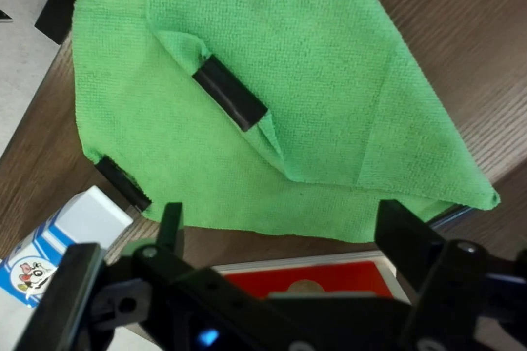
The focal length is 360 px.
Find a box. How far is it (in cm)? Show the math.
Pixel: (90, 221)
Edges: (8, 292), (113, 202)
Size in the image = sqrt((113 - 8)^2 + (292 - 202)^2) = 138 px
Real size: about 10.3 cm
Distance = focal length * real size / size in the image = 360 * 10.3 / 138 = 26.9 cm
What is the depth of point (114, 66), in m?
0.228
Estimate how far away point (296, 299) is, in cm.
9.5
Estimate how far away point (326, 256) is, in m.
0.280
